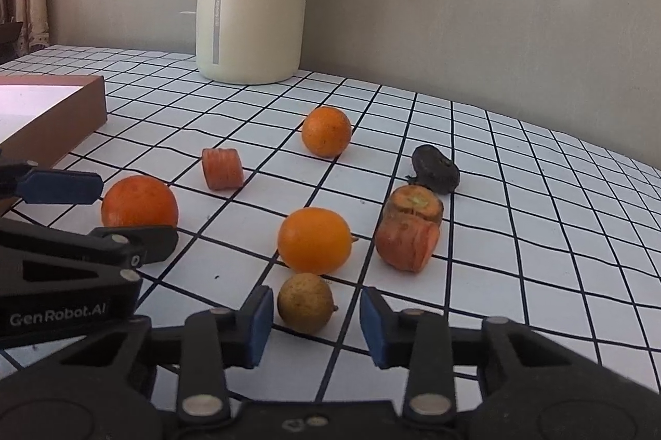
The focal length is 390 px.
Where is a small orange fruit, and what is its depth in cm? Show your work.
Location: (314, 238)
Edge pixels: (278, 235), (350, 245)
Apparent size = √((350 - 278)² + (245 - 235)²) = 73 px
Real size ≈ 3.6 cm
Depth = focal length · real size / apparent size = 390 · 3.6 / 73 = 19.2 cm
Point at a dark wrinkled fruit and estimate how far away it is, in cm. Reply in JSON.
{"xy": [438, 173], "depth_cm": 26.3}
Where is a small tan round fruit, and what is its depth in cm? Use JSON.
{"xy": [305, 299], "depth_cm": 14.8}
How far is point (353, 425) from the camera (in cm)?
5.3
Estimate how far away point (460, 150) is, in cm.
34.9
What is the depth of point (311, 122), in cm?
29.0
